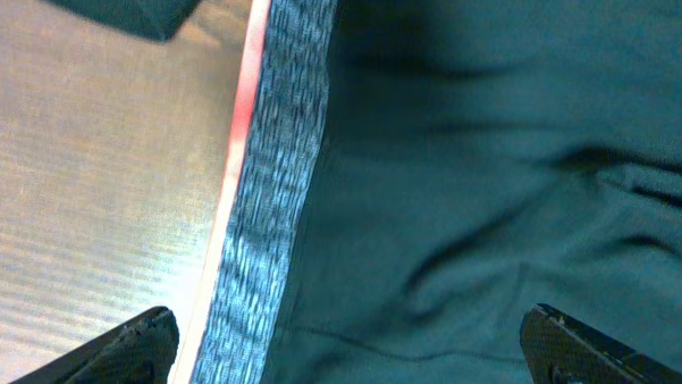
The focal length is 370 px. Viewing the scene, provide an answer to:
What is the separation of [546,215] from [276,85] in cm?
18.4

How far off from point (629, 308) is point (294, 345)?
22.3 cm

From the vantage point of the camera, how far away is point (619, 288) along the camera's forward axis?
238mm

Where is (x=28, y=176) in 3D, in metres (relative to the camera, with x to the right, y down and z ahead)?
(-0.162, -0.008, 0.194)

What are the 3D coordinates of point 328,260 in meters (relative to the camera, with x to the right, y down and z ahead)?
(-0.007, 0.039, 0.211)

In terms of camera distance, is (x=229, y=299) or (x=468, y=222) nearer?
(x=229, y=299)

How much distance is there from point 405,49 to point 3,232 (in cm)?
23.7

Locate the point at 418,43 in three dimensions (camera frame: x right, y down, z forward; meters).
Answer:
(0.046, -0.088, 0.218)

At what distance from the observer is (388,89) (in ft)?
0.707

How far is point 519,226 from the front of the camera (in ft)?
0.748

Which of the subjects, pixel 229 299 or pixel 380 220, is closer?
pixel 229 299

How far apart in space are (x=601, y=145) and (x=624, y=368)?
0.222m

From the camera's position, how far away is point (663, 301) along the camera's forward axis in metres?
0.242

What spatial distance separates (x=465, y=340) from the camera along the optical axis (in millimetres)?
224

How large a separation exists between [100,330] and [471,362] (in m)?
0.214

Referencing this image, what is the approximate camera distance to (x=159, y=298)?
0.203 metres

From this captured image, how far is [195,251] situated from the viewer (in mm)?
205

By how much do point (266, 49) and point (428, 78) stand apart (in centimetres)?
9.5

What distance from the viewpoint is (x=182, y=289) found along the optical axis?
0.204 m

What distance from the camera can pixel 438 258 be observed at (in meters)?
0.221
